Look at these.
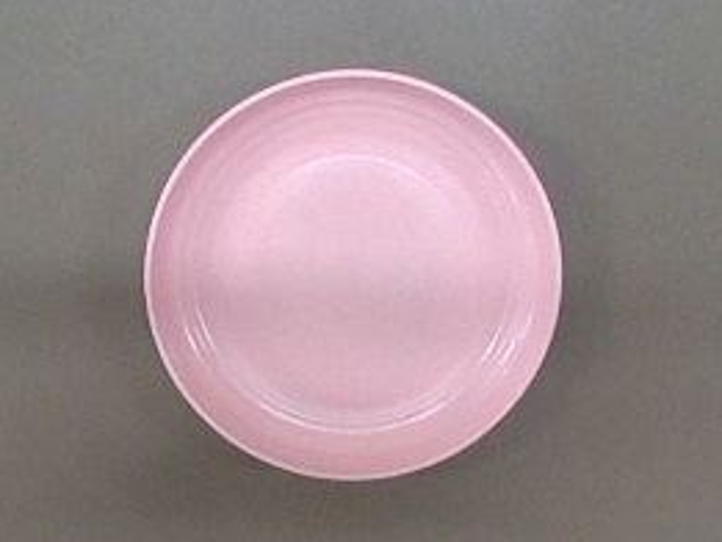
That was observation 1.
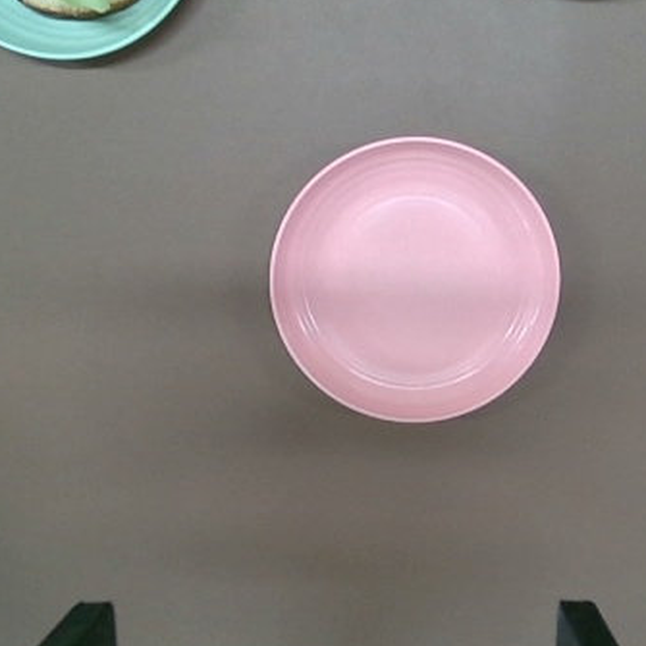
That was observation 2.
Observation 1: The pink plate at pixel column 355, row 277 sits 0.530 m from the camera.
